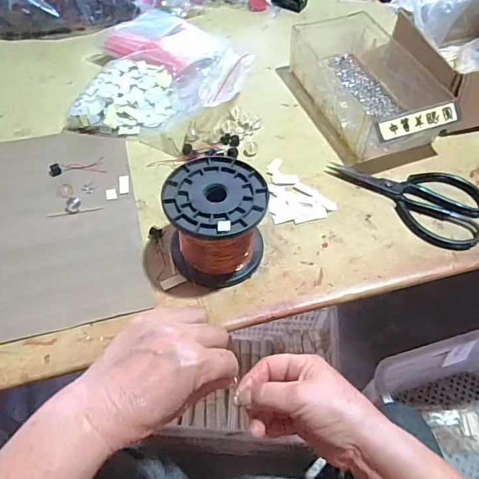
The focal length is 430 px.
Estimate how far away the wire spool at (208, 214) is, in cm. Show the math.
Opposite edges: (214, 155), (214, 289)
Physical size ≈ 13.3 cm
Size in pixels = 289 - 155 = 134 px
Distance = focal length × physical size / size in pixels = 430 × 13.3 / 134 = 42.7 cm
